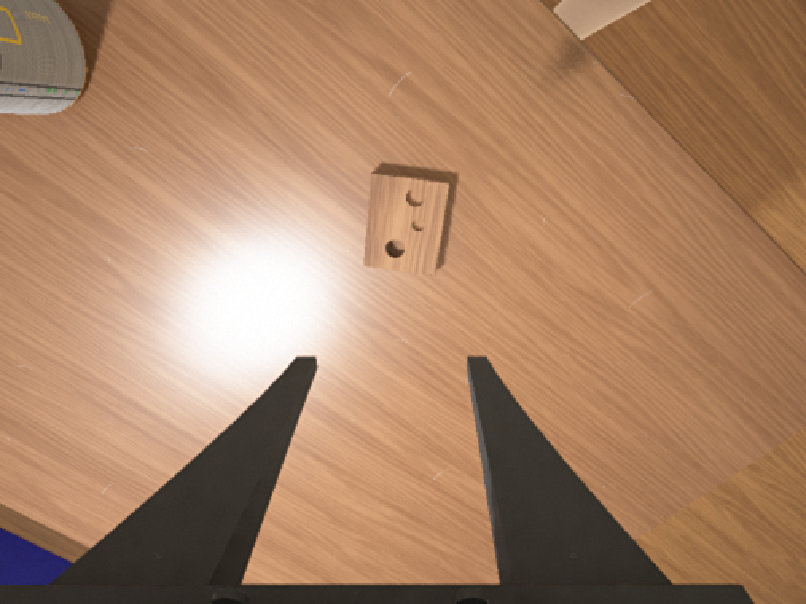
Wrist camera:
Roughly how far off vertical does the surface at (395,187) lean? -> roughly 90°
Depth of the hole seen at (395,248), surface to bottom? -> roughly 7 mm
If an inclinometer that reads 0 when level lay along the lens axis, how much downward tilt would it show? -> roughly 65°
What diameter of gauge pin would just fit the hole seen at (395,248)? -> roughly 13 mm
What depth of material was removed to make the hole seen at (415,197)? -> roughly 4 mm
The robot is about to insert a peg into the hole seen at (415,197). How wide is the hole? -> roughly 12 mm
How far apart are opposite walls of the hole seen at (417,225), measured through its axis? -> roughly 9 mm
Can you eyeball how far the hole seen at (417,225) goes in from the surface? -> roughly 3 mm
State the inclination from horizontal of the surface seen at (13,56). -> roughly 90°
